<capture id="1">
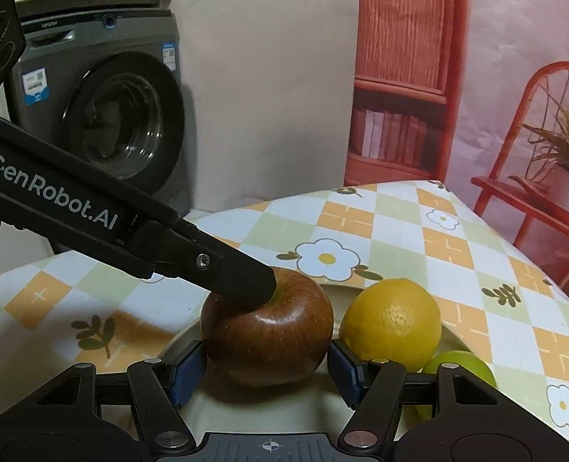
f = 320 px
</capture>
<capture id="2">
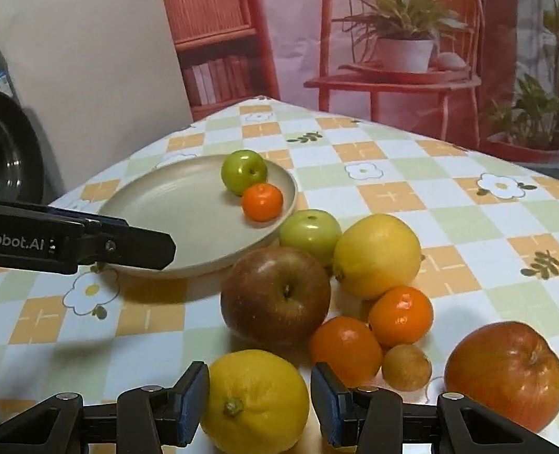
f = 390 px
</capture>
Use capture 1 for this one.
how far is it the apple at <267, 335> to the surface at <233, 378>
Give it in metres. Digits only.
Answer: 0.030
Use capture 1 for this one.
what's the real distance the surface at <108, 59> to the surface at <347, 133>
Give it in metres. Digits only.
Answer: 0.717
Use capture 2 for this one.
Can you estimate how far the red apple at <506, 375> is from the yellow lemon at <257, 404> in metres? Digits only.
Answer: 0.117
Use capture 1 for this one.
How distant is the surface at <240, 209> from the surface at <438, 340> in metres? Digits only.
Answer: 0.238
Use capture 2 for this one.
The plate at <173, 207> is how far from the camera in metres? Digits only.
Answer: 0.389
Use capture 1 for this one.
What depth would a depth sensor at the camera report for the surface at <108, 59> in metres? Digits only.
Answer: 0.678
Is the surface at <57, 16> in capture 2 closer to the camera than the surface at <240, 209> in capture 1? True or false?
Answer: False
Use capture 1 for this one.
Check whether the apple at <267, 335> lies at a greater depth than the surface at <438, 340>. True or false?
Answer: False
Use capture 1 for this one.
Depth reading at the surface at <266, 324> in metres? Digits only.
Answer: 0.118
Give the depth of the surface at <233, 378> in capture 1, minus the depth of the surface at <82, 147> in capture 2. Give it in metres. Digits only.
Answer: -1.102
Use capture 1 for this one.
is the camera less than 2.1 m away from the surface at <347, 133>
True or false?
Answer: True
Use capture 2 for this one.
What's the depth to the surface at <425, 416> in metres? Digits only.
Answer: 0.083
